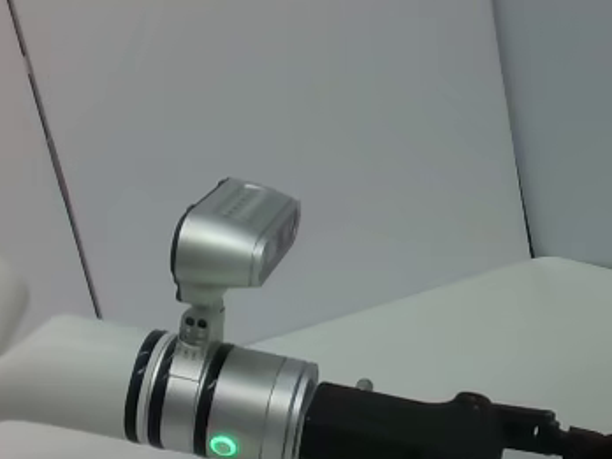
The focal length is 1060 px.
> Looking at this photo, what's the depth of the spot at pixel (x=234, y=400) (meters)?
0.508
> is the spot at pixel (x=294, y=41) nearer to camera compared to the spot at pixel (x=215, y=380)
(yes/no)
no
> Give the depth of the spot at pixel (x=14, y=81) relative to the camera. (Unit: meters)
0.833
> What depth does the camera see the spot at pixel (x=433, y=169) at (meters)?
0.964
> depth of the spot at pixel (x=572, y=292)
(Unit: meters)
0.878
> So how far away from us is the spot at pixel (x=141, y=39) in this picture (meters)?
0.859
